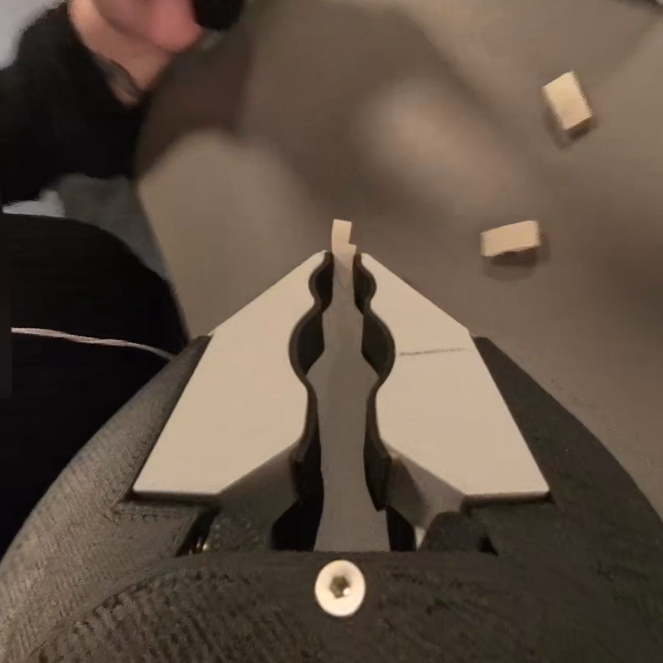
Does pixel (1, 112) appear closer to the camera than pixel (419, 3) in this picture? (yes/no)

no

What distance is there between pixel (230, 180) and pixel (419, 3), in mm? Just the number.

133

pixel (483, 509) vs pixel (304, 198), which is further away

pixel (304, 198)

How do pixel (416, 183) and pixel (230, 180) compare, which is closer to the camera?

pixel (416, 183)

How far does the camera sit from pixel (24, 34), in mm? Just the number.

290

